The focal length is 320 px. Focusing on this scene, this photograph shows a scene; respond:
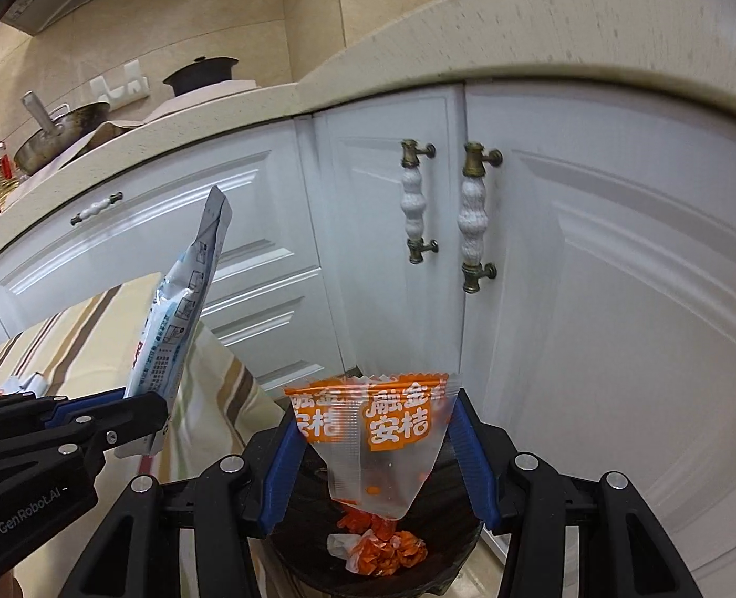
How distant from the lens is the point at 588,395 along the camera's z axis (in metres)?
0.185

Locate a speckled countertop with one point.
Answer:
[584,47]

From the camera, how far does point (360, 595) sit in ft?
0.727

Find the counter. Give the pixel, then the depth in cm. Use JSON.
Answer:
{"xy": [150, 136], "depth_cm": 39.5}

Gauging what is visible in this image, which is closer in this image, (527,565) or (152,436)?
(527,565)

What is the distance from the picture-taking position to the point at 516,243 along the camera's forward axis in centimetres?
21.9

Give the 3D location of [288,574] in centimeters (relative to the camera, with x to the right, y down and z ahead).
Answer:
(-10.3, 33.5, 28.0)

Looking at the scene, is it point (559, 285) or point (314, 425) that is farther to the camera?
point (559, 285)

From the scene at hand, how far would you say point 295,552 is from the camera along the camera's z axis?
0.928 feet

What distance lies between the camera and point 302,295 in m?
0.694

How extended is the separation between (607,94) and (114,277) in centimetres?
71.4

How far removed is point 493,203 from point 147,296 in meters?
0.374

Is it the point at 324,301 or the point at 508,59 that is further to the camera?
the point at 324,301

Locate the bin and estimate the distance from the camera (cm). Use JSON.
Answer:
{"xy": [453, 515], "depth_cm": 31.4}

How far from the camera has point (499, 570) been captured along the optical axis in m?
0.427

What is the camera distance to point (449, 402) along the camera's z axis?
10.1cm

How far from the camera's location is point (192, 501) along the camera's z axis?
6.2 cm

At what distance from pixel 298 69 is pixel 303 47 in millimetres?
114

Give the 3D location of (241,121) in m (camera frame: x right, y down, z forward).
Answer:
(-0.215, -0.305, 0.461)

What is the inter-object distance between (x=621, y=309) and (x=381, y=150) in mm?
298
